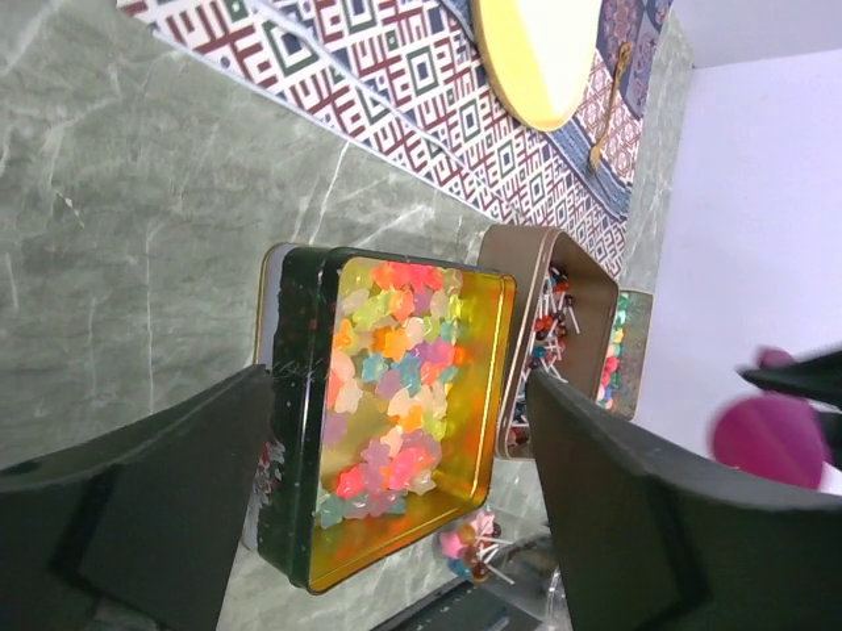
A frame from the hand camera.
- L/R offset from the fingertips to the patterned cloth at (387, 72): 1.6cm to the left
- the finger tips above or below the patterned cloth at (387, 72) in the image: below
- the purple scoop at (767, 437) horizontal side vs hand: right
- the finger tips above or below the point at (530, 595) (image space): above
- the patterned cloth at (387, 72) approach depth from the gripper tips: 22.5cm
